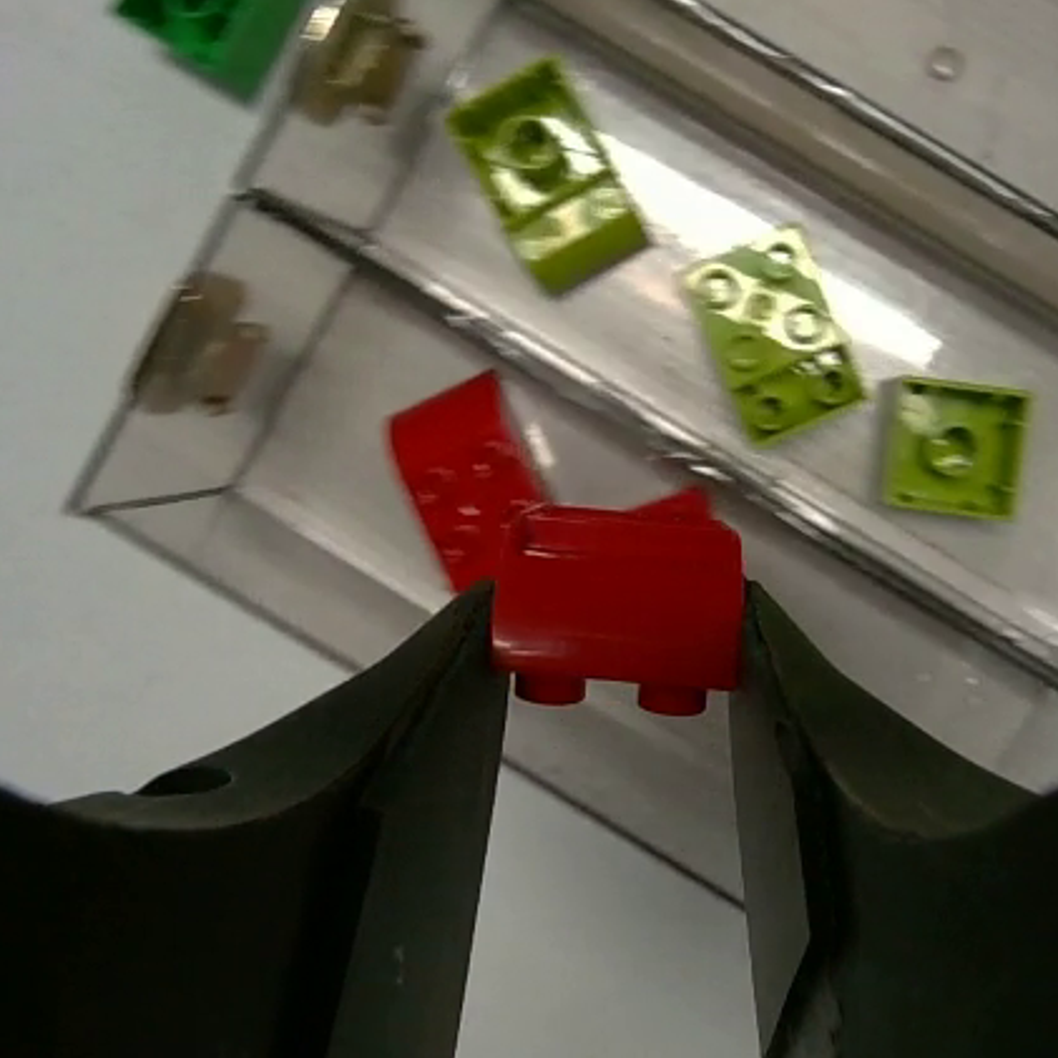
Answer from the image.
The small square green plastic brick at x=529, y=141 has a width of 3.1 centimetres.
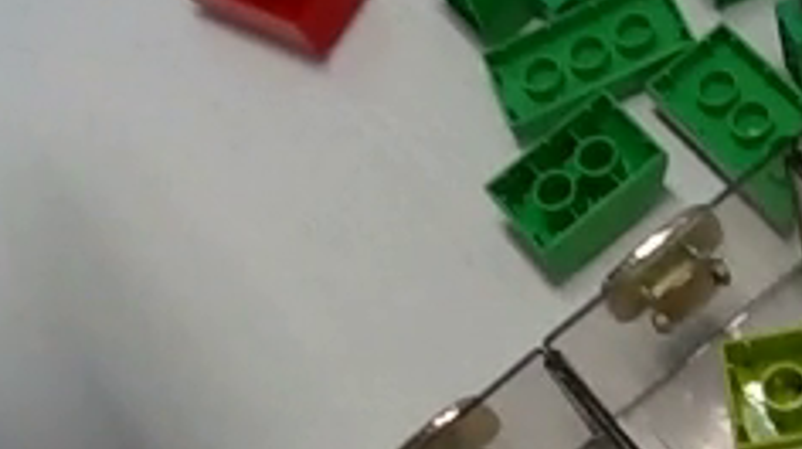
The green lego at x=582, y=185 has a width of 5.1 centimetres.
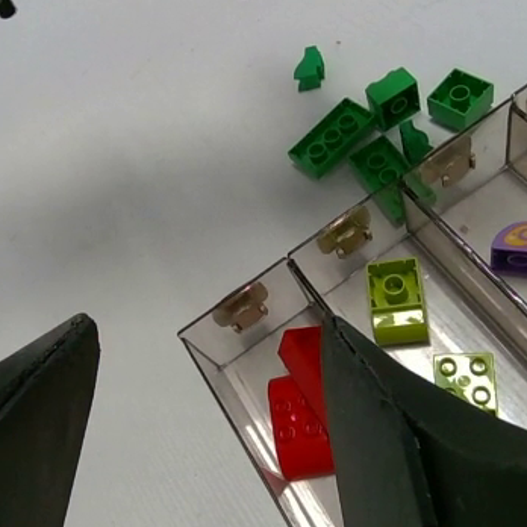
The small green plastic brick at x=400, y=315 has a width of 3.2 centimetres.
